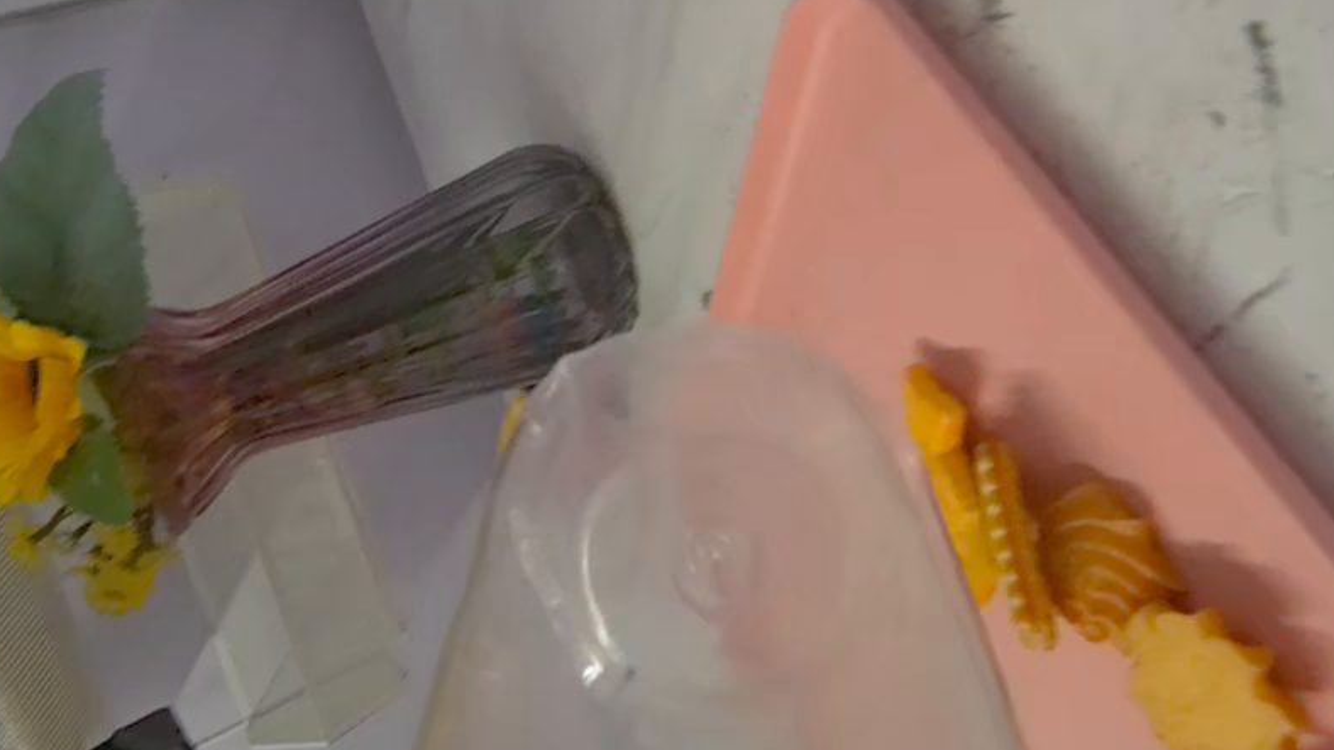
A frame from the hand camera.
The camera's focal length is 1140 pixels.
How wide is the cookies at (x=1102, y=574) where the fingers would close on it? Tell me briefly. Approximately 2.9 cm.
